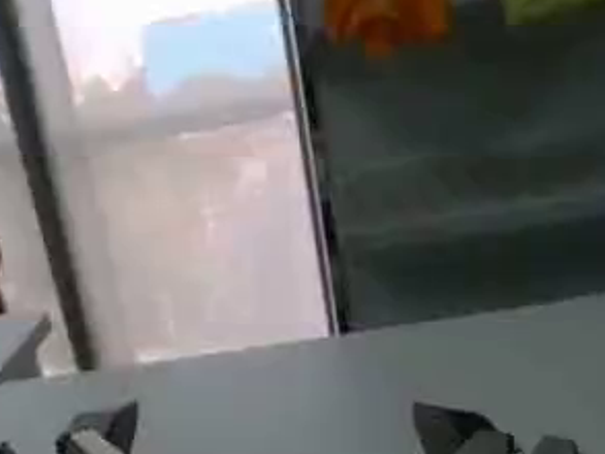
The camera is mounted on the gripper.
1. Could you estimate how far the spot at pixel column 58, row 114 is from the camera?
Options: 1.7 m | 1.2 m
1.7 m
2. So how far away from us is the spot at pixel column 523, row 145 in this picture?
Options: 3.2 m | 1.5 m
1.5 m
3. Range to the spot at pixel column 546, row 388?
Options: 0.3 m | 0.5 m
0.5 m
